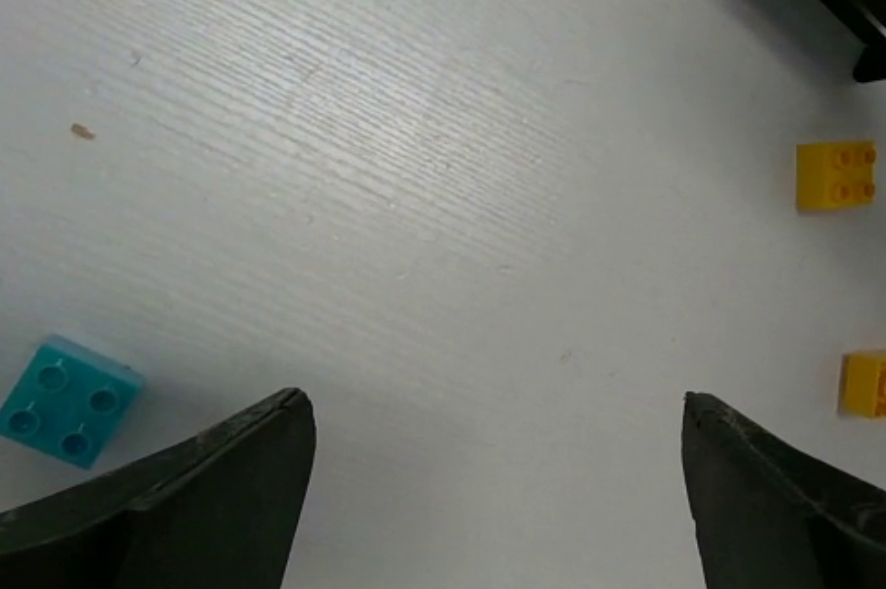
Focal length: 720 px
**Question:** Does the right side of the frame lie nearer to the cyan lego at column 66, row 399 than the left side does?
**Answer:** No

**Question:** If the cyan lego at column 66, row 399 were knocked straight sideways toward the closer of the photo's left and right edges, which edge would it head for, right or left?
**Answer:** Left

